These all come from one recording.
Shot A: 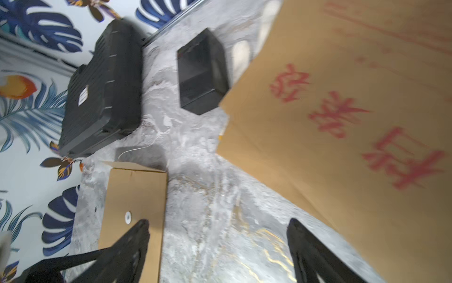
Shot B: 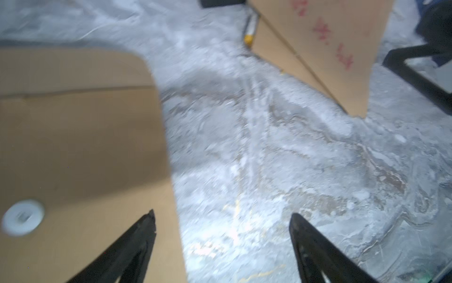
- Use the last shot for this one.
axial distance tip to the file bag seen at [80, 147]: 6 cm
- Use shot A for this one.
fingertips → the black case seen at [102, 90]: 41 cm
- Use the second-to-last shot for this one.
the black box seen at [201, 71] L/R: Left
